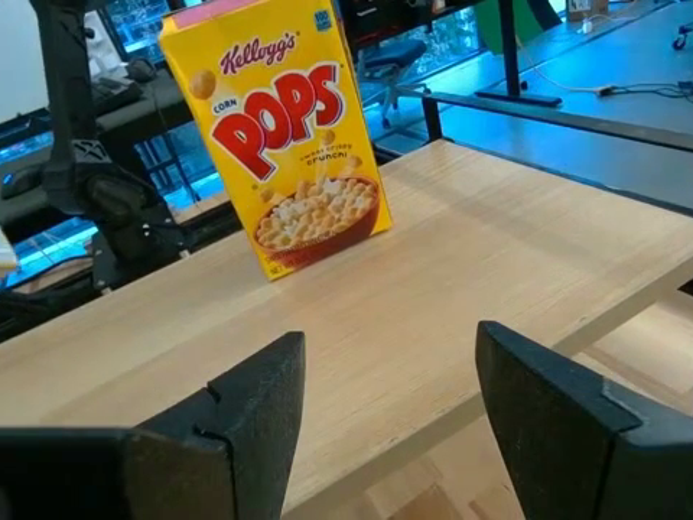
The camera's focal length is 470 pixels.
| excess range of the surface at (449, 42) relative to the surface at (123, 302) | 3.56 m |
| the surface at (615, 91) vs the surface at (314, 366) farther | the surface at (615, 91) |
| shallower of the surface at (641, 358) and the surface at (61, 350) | the surface at (61, 350) |
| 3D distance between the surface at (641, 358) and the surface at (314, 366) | 0.25 m |
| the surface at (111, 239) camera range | 0.61 m |
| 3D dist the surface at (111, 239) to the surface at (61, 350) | 0.41 m |
